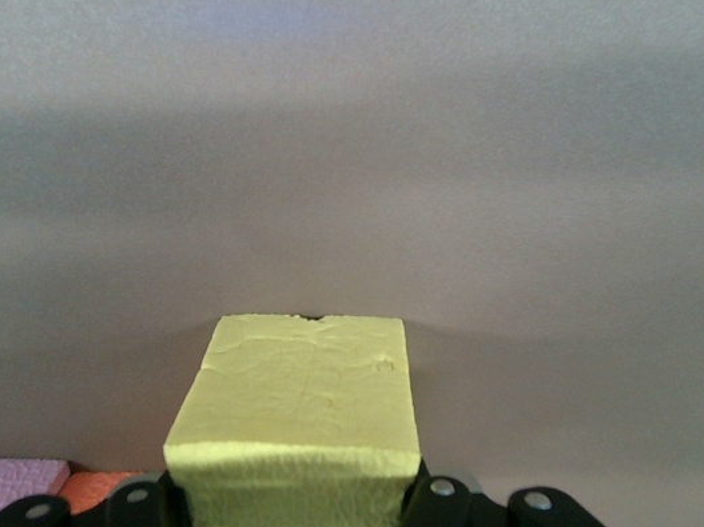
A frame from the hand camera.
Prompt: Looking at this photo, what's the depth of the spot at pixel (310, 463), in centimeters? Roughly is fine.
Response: 11 centimeters

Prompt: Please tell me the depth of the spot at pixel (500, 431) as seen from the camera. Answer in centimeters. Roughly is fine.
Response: 19 centimeters

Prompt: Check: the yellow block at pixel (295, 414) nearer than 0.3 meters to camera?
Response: Yep

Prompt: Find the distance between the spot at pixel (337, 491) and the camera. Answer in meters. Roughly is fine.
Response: 0.12 meters

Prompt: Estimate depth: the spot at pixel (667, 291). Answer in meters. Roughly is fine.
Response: 0.17 meters

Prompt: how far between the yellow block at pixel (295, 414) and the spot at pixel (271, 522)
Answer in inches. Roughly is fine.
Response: 1 inch

